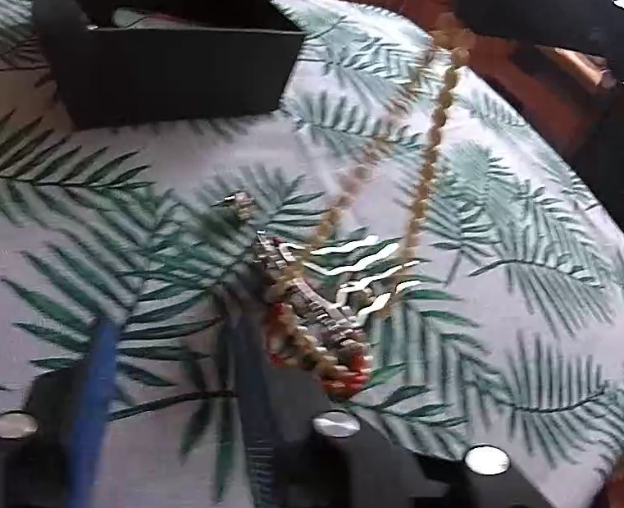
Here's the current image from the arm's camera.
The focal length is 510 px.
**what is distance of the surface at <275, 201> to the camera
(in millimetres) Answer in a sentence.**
The surface at <275, 201> sits about 250mm away.

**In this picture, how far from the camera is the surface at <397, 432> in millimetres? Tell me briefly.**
About 193mm.

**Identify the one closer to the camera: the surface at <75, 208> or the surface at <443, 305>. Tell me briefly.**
the surface at <75, 208>

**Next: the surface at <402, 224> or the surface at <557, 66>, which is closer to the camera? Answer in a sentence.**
I'd say the surface at <402, 224>.

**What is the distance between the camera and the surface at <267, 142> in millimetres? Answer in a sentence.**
That's 280mm.

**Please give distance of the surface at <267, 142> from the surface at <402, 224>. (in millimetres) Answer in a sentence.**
It's about 89mm.

